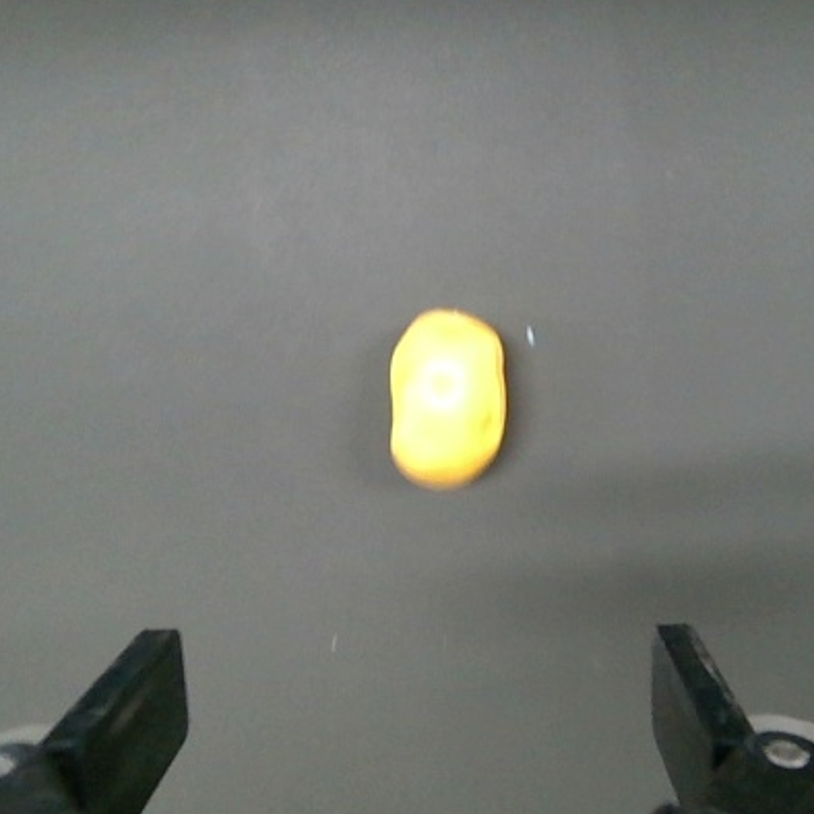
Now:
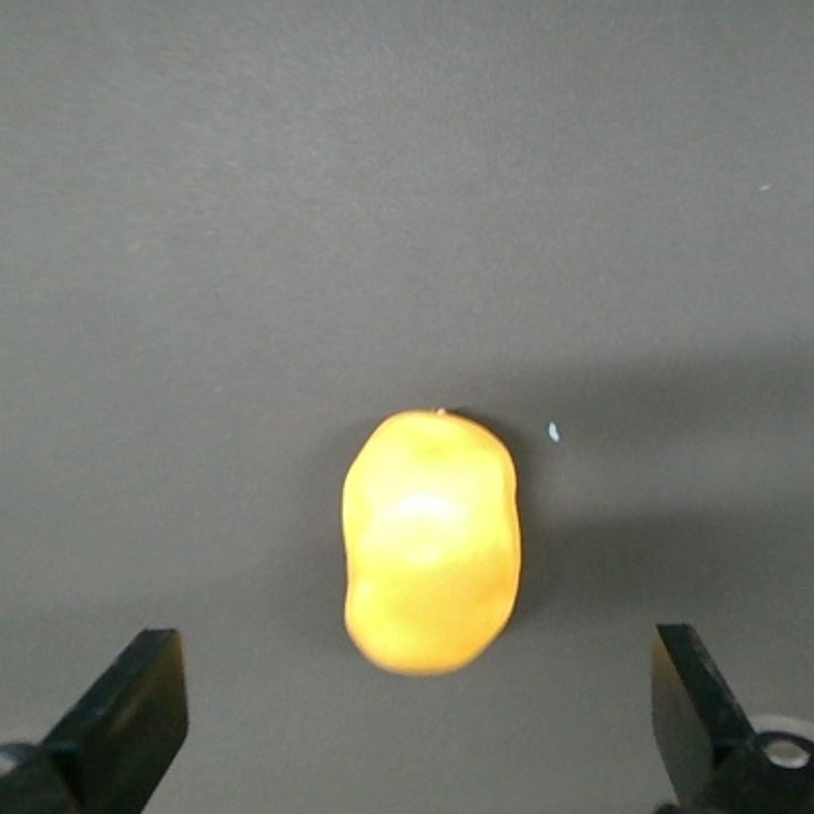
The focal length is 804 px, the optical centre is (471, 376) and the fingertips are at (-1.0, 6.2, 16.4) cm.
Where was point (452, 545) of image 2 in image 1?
[461, 393]
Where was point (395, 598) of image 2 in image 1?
[423, 425]
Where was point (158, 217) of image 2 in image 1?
[273, 189]
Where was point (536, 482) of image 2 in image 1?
[518, 369]
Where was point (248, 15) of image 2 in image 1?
[337, 61]
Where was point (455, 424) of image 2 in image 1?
[465, 319]
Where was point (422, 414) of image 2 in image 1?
[444, 311]
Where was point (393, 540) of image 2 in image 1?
[423, 389]
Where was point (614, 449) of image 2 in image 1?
[572, 352]
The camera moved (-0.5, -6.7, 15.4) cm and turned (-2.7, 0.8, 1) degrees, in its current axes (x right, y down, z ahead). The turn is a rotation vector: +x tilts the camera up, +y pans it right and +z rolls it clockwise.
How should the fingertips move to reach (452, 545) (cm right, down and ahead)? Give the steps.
Same point in image 1: (461, 393)
Lens distortion: small
With the camera's turn undone = (461, 393) rotated by (2.7, -0.8, -1) degrees = (450, 355)
Shift in y = 355 − 545 = -190 px
Pixels from centre = 355 − 376 = -21 px
Depth = (focal length × move down − pixels from centre × move ahead) / shift = (804 × (-6.7) − (-21) × 15.4) / (-190) = (-5386.8 − (-323.4)) / (-190) = -5063.4 / (-190) = 26.6 cm
Right of the camera = (x − centre x) × depth / focal length = (452 − 471) × 26.6 / 804 = -0.6 cm
Down from the camera = (y − centre y) × depth / focal length = (545 − 376) × 26.6 / 804 = 5.6 cm
Offset = (right, down, depth) − fingertips = (-0.6, 5.6, 26.6) − (-1.0, 6.2, 16.4) = (0.4, -0.6, 10.2) cm
Between the fingers? no
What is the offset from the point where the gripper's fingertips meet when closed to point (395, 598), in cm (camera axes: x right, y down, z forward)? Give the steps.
Same point in image 1: (423, 425)
Lens distortion: small
With the camera's turn undone = (423, 425) rotated by (2.7, -0.8, -1) degrees = (412, 388)
Shift in y = 388 − 598 = -210 px
Pixels from centre = 388 − 376 = 12 px
Depth = (focal length × move down − pixels from centre × move ahead) / shift = (804 × (-6.7) − 12 × 15.4) / (-210) = (-5386.8 − 184.8) / (-210) = -5571.6 / (-210) = 26.5 cm
Right of the camera = (x − centre x) × depth / focal length = (395 − 471) × 26.5 / 804 = -2.5 cm
Down from the camera = (y − centre y) × depth / focal length = (598 − 376) × 26.5 / 804 = 7.3 cm
Offset = (right, down, depth) − fingertips = (-2.5, 7.3, 26.5) − (-1.0, 6.2, 16.4) = (-1.5, 1.1, 10.1) cm
Between the fingers? no
